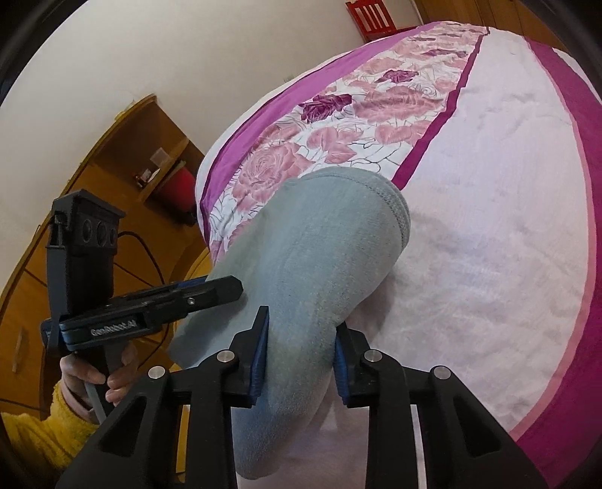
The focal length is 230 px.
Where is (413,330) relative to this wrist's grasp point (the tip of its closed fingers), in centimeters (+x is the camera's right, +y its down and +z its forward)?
(7.7, 1.8, 1.3)

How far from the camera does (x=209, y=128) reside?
47.49 inches

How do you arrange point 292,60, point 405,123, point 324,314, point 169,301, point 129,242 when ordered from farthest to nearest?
1. point 292,60
2. point 129,242
3. point 405,123
4. point 169,301
5. point 324,314

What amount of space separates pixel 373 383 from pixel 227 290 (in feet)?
0.389

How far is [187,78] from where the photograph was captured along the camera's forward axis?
0.950 meters

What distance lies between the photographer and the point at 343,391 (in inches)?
2.69

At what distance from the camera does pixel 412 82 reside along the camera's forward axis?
0.881 ft

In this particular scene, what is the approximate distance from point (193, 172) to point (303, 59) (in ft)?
3.878

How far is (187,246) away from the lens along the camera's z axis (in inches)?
44.97

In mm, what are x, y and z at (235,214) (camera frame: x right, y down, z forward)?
(-94, -56, 322)

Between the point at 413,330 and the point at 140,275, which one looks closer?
the point at 413,330

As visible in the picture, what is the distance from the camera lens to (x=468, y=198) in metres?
0.159

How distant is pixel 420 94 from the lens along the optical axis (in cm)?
25.0

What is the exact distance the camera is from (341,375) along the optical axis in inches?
2.93

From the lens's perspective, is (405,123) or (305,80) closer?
(405,123)

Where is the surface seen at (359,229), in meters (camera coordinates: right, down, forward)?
(0.027, -0.011, 0.105)

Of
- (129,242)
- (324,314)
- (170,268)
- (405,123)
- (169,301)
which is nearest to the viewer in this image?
(324,314)

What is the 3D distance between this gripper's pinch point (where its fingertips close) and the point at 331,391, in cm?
6.8

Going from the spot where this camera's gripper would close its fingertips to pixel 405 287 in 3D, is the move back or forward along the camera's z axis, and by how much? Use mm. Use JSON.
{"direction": "forward", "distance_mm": 29}

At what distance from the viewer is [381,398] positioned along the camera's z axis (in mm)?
56

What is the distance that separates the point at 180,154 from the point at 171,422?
1274 millimetres

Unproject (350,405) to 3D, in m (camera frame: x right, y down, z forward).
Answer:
(0.017, 0.051, 0.065)

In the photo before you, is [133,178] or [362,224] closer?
[362,224]

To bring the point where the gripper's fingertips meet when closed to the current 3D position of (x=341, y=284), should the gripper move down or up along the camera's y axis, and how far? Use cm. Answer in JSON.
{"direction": "up", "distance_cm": 2.2}

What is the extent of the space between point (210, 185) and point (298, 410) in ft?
1.322

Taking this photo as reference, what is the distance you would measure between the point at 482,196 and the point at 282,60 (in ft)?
5.672

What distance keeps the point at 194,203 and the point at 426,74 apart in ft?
3.982
